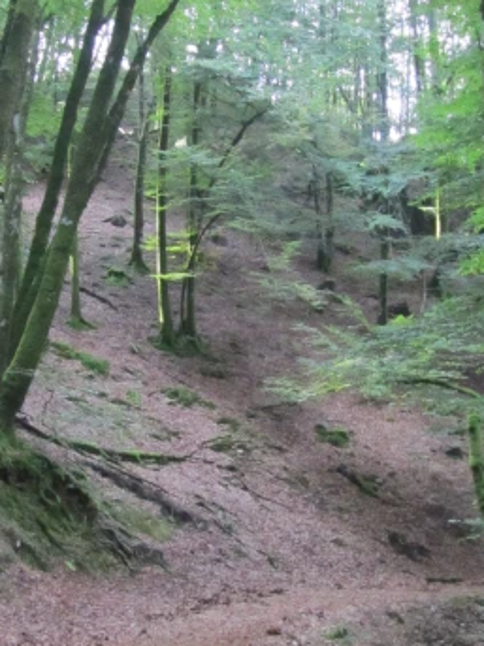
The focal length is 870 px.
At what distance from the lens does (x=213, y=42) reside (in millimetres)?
21081

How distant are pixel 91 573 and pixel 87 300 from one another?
40.7 feet

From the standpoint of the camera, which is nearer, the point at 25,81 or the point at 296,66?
the point at 25,81

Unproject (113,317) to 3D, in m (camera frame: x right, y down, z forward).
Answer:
(-3.17, -0.15, 21.42)

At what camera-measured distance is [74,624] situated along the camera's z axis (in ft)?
28.0

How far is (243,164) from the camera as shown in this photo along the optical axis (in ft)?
67.2

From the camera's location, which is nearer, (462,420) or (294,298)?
(462,420)

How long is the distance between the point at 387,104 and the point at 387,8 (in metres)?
4.47

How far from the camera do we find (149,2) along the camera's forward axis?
13217mm

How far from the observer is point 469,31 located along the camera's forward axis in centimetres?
1107

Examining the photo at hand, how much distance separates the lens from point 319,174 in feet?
82.5

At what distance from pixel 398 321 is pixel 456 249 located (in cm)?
279

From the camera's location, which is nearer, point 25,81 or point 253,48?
point 25,81

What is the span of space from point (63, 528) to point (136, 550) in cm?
106

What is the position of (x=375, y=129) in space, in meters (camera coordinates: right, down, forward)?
(4.37, -6.35, 28.12)

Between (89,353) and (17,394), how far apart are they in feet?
24.3

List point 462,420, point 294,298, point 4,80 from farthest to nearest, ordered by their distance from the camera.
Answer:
point 294,298, point 462,420, point 4,80

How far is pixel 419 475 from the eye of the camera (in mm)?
18910

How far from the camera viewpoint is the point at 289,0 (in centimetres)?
2207

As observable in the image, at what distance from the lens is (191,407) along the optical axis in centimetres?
1801

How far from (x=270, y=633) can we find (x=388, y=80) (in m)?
25.5

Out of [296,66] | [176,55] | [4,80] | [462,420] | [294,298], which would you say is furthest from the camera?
[294,298]

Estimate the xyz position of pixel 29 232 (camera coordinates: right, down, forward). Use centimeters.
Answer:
(-520, -222, 2105)
